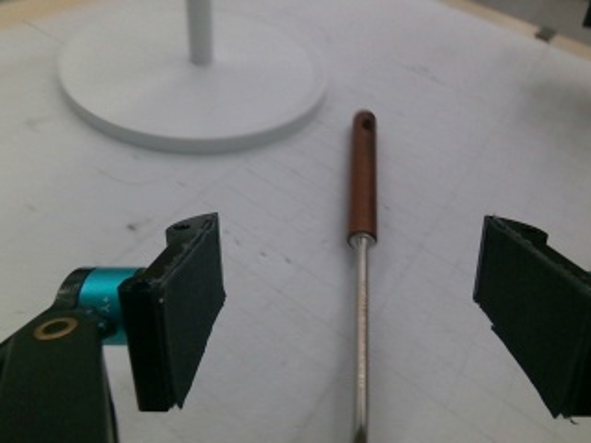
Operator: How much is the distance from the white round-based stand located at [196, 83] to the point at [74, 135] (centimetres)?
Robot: 9.3
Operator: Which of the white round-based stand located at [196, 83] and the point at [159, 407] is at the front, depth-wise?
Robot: point at [159, 407]
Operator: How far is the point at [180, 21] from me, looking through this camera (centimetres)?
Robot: 36.7
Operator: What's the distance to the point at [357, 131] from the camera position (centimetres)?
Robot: 28.2
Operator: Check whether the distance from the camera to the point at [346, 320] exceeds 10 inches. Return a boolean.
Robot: False
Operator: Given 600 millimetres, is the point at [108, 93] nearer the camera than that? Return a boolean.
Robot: True
